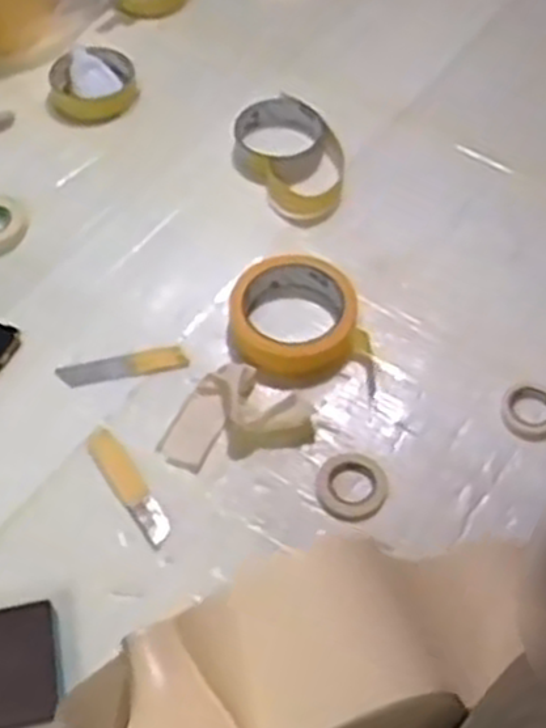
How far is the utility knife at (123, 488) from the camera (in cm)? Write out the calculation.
Edge pixels: (94, 431), (163, 542)
Real size parallel to the image plane ≈ 9.2 cm
Size in the image = √((163 − 94)² + (542 − 431)²) = 131 px
Focal length ≈ 1000 px
Depth = focal length × real size ÷ size in the image = 1000 × 9.2 ÷ 131 = 70.2 cm
